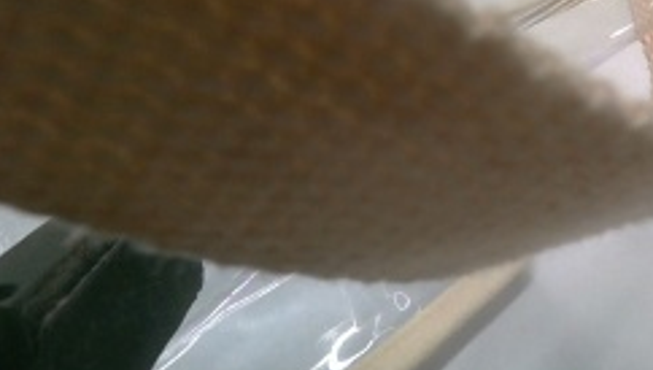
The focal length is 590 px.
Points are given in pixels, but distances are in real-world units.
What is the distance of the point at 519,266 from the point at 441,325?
0.117 feet

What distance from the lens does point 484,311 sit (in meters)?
0.16

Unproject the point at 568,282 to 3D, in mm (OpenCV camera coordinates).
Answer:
(70, 28, 164)

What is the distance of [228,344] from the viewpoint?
0.15m

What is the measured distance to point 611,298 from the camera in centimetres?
16.1

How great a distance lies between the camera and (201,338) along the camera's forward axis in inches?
5.82

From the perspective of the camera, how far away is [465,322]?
14.7 cm

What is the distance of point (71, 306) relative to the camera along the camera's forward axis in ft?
0.22

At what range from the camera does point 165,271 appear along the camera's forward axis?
0.09 metres

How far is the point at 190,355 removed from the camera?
0.477ft

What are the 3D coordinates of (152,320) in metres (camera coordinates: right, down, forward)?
(-0.023, 0.018, 0.085)

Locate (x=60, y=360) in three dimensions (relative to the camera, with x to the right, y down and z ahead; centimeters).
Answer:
(-2.7, 1.8, 6.6)

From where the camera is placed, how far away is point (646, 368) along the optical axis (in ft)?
0.48
